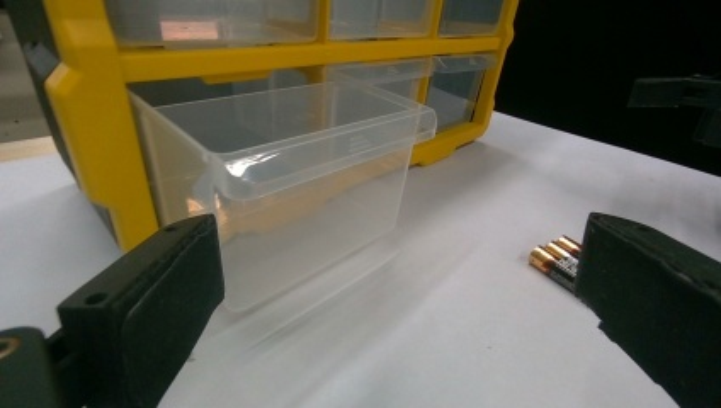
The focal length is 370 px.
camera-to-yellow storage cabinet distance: 15.0cm.
